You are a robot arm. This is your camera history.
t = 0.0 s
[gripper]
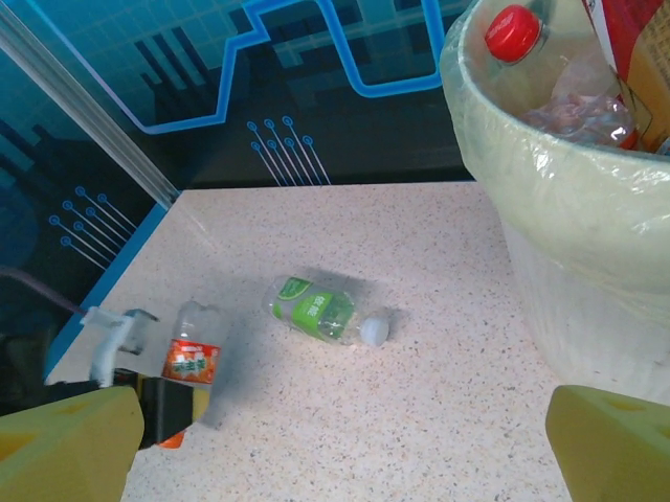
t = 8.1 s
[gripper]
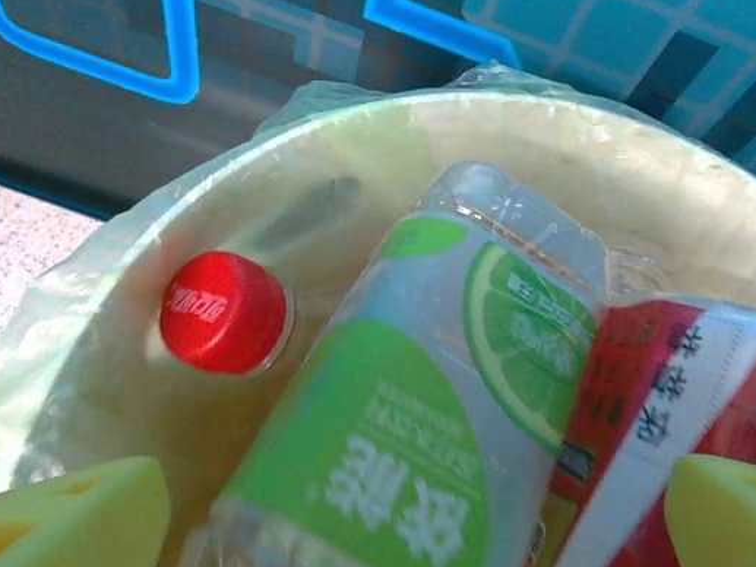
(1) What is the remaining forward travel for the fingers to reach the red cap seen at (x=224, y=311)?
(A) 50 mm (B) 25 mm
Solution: A
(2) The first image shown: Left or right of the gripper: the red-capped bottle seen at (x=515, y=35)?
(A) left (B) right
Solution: B
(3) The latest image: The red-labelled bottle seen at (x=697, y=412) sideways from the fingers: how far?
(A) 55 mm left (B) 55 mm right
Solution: B
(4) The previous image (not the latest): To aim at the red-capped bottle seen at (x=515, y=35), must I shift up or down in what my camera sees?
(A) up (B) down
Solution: A
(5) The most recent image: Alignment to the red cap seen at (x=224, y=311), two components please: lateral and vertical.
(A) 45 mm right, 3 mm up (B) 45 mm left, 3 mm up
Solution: B
